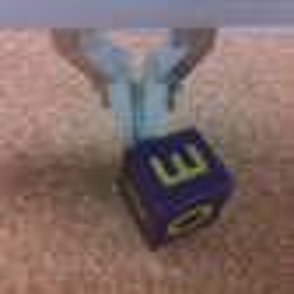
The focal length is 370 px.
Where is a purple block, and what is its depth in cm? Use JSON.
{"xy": [176, 183], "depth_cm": 14.9}
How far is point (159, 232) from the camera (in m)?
0.150
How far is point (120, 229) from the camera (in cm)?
17.1
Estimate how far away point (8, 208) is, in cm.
17.5
